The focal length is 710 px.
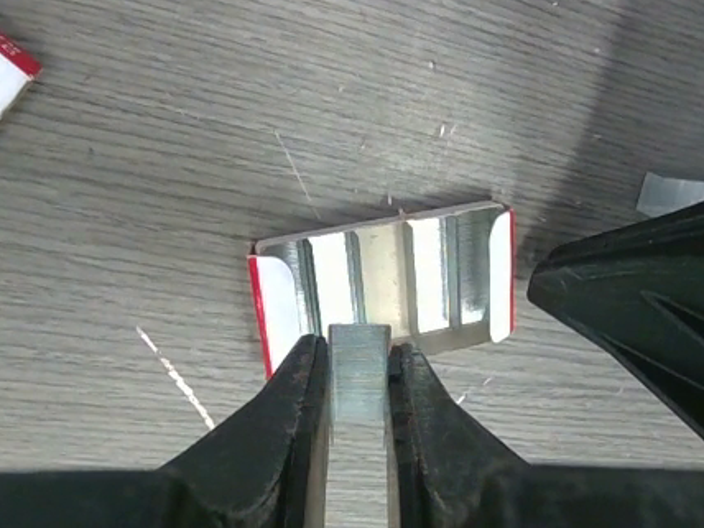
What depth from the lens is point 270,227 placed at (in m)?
0.18

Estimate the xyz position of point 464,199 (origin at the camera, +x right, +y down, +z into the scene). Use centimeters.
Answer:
(3.1, -1.7, 19.5)

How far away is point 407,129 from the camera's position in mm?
183

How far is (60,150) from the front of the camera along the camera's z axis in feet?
0.54

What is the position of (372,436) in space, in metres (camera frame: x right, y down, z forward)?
(0.006, 0.053, 0.217)

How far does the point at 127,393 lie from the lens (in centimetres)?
19.1

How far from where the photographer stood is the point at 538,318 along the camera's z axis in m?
0.22

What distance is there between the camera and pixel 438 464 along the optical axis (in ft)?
0.27

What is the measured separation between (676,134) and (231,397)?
0.15 meters

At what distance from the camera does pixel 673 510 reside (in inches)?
1.28

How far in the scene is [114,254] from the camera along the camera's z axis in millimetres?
176

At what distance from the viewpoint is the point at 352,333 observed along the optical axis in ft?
0.47

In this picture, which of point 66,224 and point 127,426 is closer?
point 66,224

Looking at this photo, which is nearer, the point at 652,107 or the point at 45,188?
the point at 45,188

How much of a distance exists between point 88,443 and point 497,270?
12.1 cm

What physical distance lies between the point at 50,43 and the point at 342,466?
14.2 cm

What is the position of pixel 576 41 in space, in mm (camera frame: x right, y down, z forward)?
(59, -58, 185)

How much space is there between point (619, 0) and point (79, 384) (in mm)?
173

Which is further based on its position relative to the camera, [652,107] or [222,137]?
[652,107]

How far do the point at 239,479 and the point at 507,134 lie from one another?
138mm

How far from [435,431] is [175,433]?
0.406 feet
